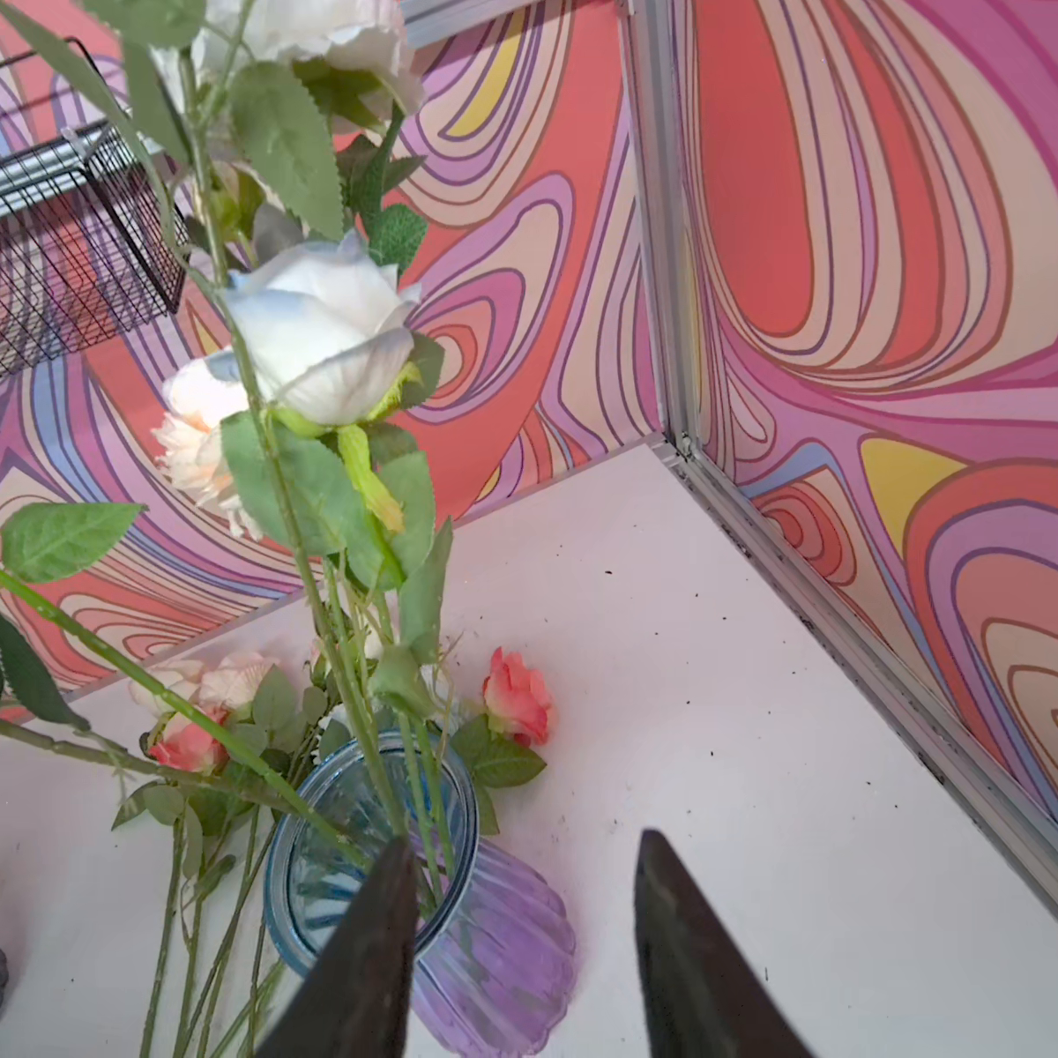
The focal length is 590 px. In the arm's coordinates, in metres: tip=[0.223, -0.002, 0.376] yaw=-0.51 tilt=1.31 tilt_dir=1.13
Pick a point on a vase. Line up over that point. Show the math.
Vase: at (492, 942)
Going straight down, the gripper lands: below the image
Gap right in the image ≈ -0.079 m
Gap up in the image ≈ 0.058 m
Image right, in the arm's axes = (cos(yaw), sin(yaw)) = (cos(-0.51), sin(-0.51)) = (0.873, -0.488)
Image up, in the arm's axes = (-sin(yaw), cos(yaw)) = (0.488, 0.873)
Move = gap right × image right + gap up × image up = -0.079 × (0.873, -0.488) + 0.058 × (0.488, 0.873) = (-0.041, 0.089) m
Target = tip + move = (0.223, -0.002) + (-0.041, 0.089) = (0.182, 0.087) m
Length of the move = √((-0.041)² + 0.089²) = 0.098 m
Lined up before the move (within 0.02 m)? 0.098 ≥ 0.02, so no
